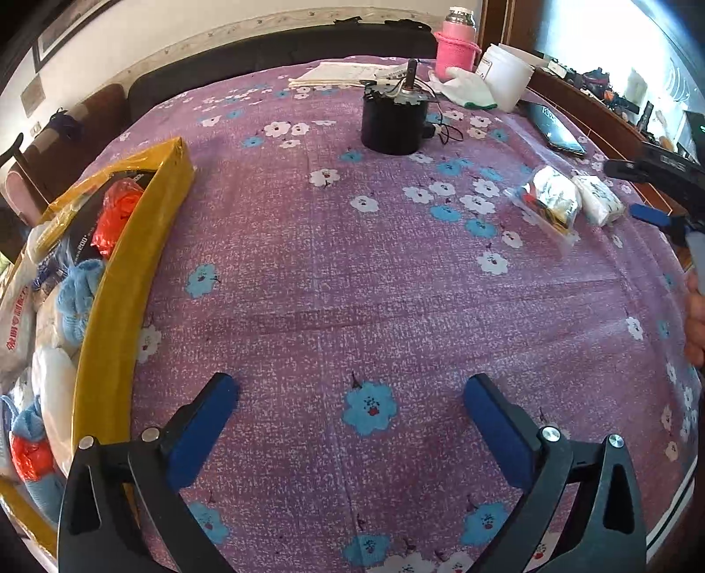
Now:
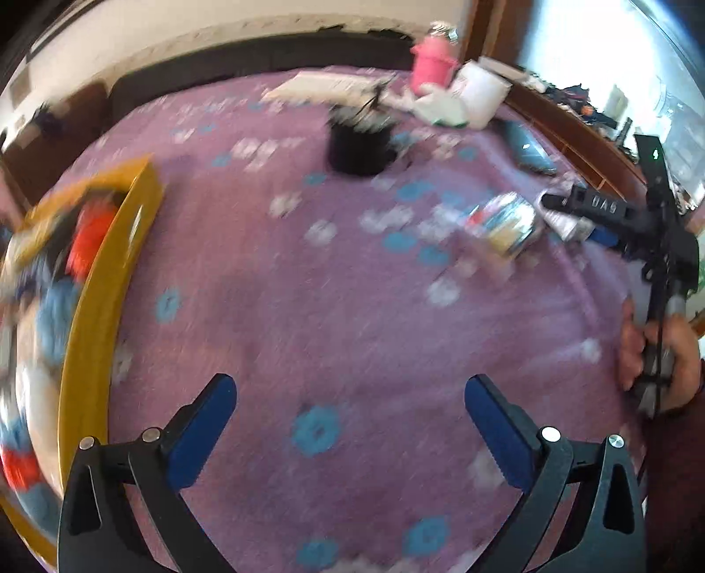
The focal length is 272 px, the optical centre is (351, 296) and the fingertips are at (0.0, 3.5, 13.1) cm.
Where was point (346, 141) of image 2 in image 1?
[382, 118]
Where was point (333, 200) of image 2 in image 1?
[372, 176]
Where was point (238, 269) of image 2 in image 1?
[277, 244]
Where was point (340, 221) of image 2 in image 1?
[381, 196]
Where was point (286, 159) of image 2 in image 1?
[319, 139]
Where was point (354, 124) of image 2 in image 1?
[393, 97]
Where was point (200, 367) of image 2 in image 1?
[237, 345]
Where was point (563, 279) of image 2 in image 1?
[604, 256]
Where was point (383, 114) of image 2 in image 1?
[416, 92]
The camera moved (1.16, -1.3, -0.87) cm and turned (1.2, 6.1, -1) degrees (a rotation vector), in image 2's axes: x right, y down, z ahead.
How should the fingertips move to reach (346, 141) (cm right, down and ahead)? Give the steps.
In image 1: (382, 118)
Lens distortion: too large to triangulate
Estimated depth ≈ 20.3 cm
Right of the camera ≈ -0.4 cm
Down from the camera ≈ -13.1 cm
Offset = (right, down, depth) − fingertips = (-0.4, -13.1, 20.3) − (0.0, 3.5, 13.1) = (-0.4, -16.6, 7.2) cm
Between the fingers? no
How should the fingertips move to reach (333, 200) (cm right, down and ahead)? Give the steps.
In image 1: (372, 176)
Lens distortion: too large to triangulate
Estimated depth ≈ 20.6 cm
Right of the camera ≈ -1.4 cm
Down from the camera ≈ -7.7 cm
Offset = (right, down, depth) − fingertips = (-1.4, -7.7, 20.6) − (0.0, 3.5, 13.1) = (-1.4, -11.2, 7.5) cm
Between the fingers? no
